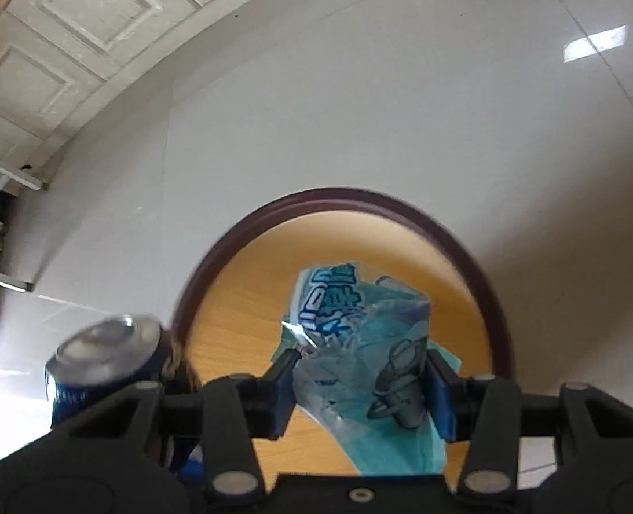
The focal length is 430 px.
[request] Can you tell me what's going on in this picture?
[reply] A dark gripper holds a crumpled teal and clear plastic wrapper above a round wooden surface with a dark rim, with a drink can at the left and a pale tiled floor around it.
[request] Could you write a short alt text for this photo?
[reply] A gripper holds a crumpled plastic wrapper over a round, dark-rimmed wooden surface.
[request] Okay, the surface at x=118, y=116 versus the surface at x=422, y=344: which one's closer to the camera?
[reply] surface at x=422, y=344
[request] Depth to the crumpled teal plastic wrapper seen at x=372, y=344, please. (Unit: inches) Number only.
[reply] 4.8
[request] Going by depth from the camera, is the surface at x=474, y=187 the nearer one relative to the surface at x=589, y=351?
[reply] No
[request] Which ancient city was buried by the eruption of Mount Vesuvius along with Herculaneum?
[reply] Pompeii
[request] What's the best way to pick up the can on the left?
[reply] Grip its sides gently, keeping it upright.
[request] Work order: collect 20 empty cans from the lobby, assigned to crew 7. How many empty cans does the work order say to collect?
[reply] The work order says to collect 20 empty cans.
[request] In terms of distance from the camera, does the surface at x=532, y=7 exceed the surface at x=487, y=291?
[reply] Yes
